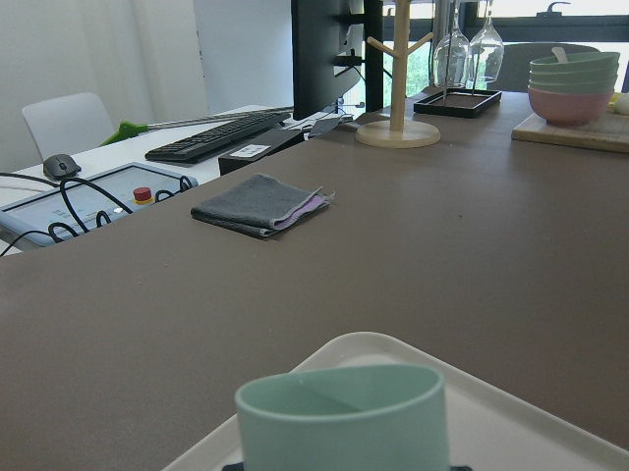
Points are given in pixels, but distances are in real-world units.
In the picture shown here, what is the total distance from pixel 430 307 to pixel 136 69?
2.657 meters

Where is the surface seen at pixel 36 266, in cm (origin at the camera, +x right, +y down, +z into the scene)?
(-27.2, 2.8, 44.6)

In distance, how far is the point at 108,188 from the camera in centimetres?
86.5

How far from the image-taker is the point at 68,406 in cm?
28.6

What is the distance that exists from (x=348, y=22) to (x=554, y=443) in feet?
3.129

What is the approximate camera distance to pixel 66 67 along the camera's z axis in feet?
8.266

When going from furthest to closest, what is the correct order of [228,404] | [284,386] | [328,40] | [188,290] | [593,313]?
1. [328,40]
2. [188,290]
3. [593,313]
4. [228,404]
5. [284,386]

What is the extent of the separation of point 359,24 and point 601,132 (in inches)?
21.90

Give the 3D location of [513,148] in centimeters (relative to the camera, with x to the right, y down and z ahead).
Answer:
(31.3, -14.1, 72.0)

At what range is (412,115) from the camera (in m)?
0.960

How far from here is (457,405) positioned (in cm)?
27.3

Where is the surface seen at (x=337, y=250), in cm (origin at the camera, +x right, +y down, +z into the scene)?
(2.2, 1.2, 45.0)

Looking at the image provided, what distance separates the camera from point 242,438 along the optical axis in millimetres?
142

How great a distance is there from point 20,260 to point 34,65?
8.115 ft

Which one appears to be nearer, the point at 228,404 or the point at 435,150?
the point at 228,404

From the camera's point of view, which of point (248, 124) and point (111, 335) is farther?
point (248, 124)

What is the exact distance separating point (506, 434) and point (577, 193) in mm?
399

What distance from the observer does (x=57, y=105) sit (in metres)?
1.890

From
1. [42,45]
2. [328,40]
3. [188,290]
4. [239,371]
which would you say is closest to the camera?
[239,371]

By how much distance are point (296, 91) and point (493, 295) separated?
1.888 ft

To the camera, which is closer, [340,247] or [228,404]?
[228,404]

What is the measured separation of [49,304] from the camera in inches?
15.23

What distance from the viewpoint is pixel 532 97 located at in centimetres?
78.0
